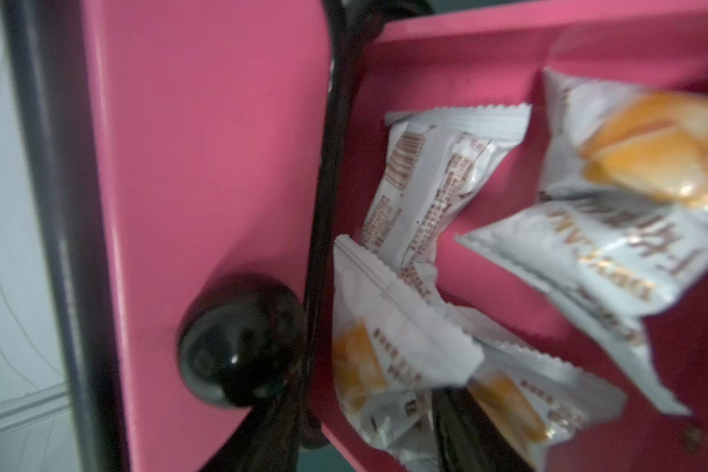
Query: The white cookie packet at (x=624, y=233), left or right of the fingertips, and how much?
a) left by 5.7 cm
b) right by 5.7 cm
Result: b
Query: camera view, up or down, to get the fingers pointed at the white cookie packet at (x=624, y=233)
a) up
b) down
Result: a
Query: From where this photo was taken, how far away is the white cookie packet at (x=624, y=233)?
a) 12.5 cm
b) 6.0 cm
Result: b
